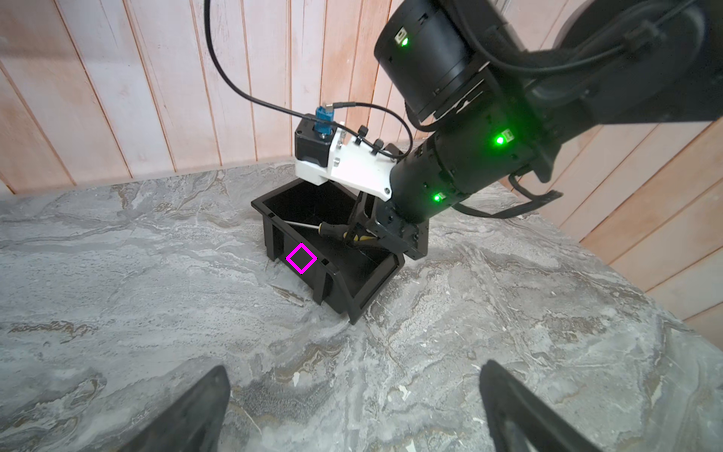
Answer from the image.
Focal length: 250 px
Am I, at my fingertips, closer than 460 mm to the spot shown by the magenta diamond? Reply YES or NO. YES
